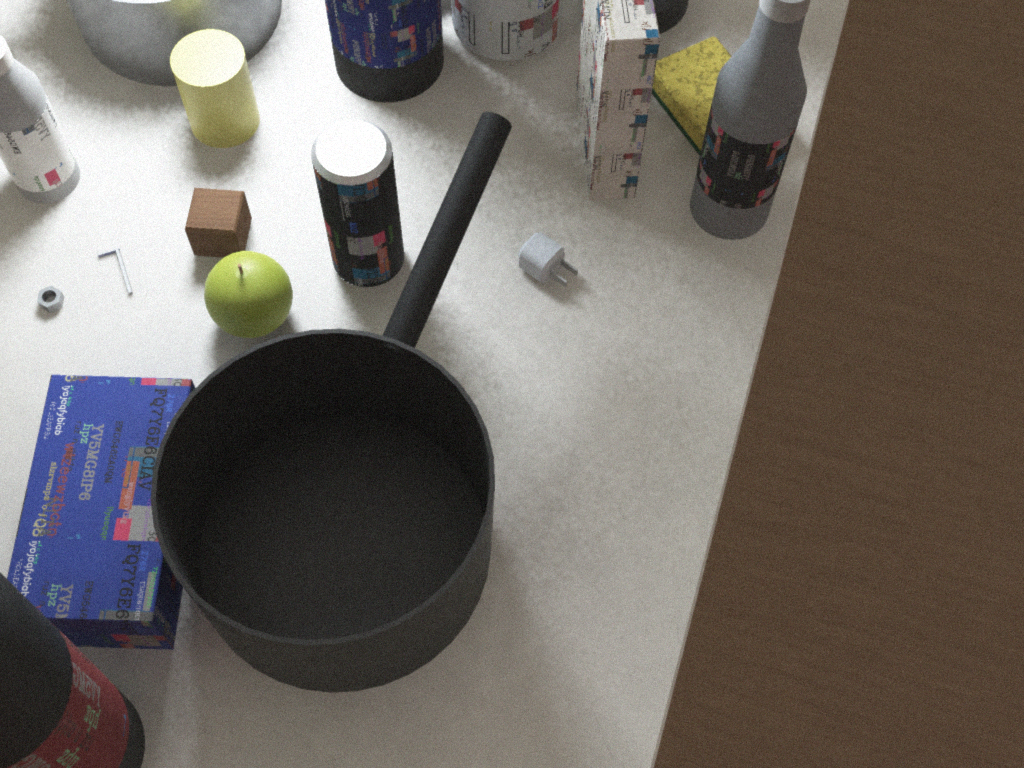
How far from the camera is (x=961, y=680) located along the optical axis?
1779 millimetres

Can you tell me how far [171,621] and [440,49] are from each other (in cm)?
48.7

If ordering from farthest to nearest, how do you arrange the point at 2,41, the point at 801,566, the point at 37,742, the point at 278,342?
the point at 801,566 → the point at 2,41 → the point at 278,342 → the point at 37,742

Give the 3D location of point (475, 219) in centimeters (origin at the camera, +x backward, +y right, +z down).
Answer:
(-98.9, -2.7, -12.4)

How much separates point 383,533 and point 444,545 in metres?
0.04

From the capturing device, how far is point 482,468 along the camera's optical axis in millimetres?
821

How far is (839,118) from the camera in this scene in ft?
7.28

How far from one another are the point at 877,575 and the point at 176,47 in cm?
127.1

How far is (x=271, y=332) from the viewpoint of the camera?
0.94m

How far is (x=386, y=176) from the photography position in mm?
857

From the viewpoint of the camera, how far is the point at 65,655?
0.67 meters

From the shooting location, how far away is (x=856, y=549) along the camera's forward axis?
186.4cm

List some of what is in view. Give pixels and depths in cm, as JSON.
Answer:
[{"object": "box", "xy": [615, 92], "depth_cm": 88.7}]

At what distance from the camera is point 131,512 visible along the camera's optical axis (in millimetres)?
814

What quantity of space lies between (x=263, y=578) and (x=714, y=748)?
104.2cm

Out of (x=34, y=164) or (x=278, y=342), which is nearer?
(x=278, y=342)

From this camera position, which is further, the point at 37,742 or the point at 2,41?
the point at 2,41

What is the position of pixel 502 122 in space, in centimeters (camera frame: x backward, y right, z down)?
(-85.2, -0.6, -16.9)
